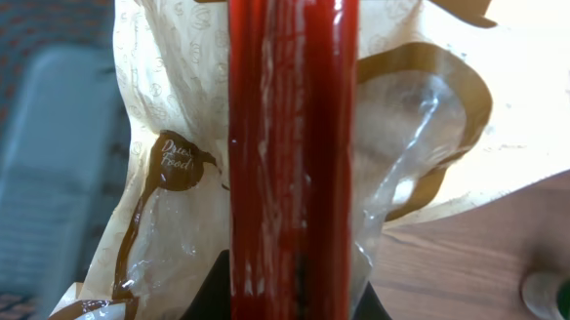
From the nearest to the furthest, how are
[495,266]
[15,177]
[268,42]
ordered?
[268,42] → [15,177] → [495,266]

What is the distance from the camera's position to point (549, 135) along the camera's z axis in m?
0.138

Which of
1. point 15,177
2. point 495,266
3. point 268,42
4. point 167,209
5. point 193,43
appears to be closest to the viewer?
point 268,42

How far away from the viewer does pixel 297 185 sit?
64 mm

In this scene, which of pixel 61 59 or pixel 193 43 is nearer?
pixel 193 43

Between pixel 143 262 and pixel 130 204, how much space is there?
29mm

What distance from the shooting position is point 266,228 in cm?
6.5

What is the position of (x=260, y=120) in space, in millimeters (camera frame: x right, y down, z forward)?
(-5, -8, 64)

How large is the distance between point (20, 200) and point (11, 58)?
8.18 inches

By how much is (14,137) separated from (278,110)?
1.878 feet

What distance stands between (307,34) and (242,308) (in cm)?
5.5

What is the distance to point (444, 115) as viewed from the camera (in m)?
0.136

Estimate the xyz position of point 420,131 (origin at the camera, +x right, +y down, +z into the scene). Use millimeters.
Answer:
(57, -12, 134)

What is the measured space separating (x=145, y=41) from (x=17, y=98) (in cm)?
47.3

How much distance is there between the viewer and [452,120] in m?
0.137

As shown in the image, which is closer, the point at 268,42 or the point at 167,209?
the point at 268,42

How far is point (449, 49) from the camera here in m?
0.135

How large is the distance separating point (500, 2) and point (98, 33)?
0.512 meters

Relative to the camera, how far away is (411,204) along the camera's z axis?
146 millimetres

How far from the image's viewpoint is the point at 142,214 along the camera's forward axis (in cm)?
15.2

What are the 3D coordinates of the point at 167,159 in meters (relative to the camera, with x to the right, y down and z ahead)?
(-0.057, 0.000, 0.152)

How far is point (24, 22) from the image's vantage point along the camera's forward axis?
427 millimetres

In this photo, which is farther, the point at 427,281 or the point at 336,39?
the point at 427,281
